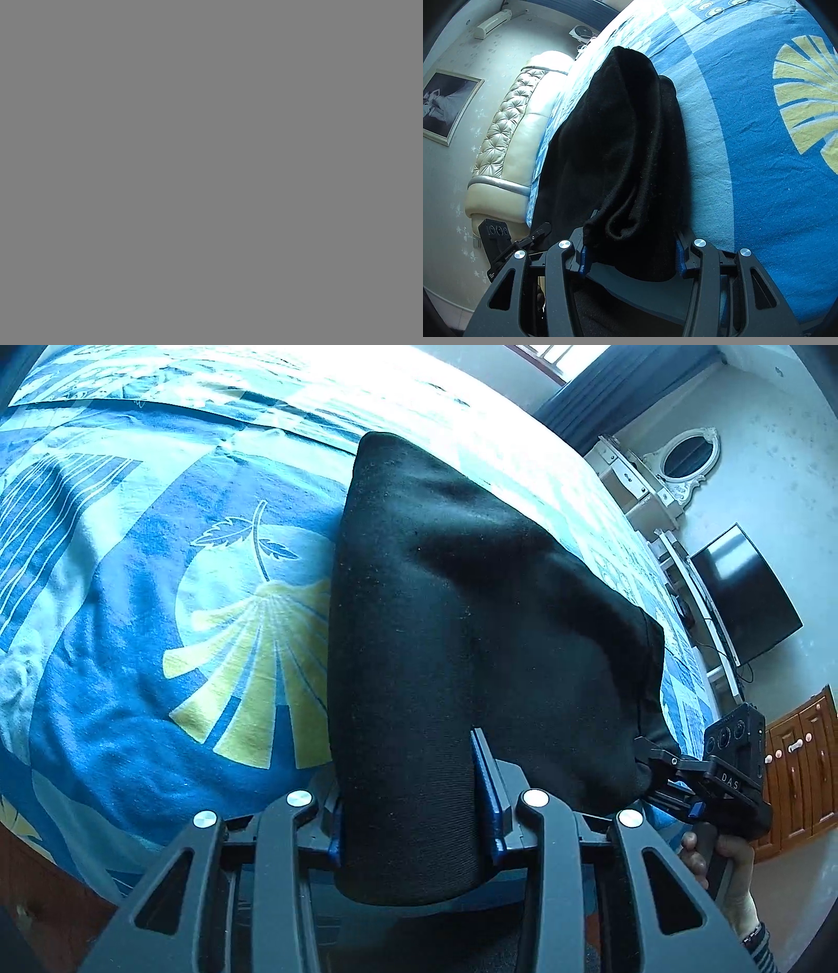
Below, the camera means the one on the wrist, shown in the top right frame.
The distance from the camera to the pants at (625,145) is 12.0 centimeters.
Seen from the camera, the cream tufted headboard at (509,135) lies at a depth of 97.1 centimeters.
Weighing the spot at (666,65) against the spot at (656,289) for camera distance, the nearer is the spot at (656,289).
